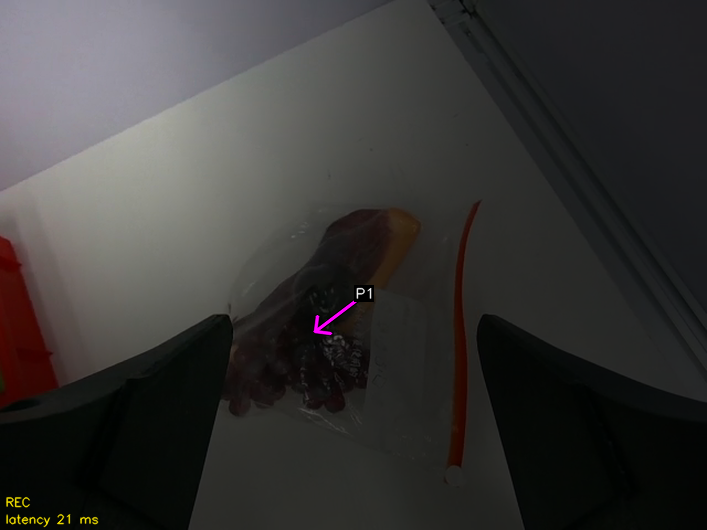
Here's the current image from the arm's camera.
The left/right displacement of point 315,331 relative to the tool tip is 4.0 centimeters left.
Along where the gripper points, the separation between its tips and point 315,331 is 15.0 centimeters.
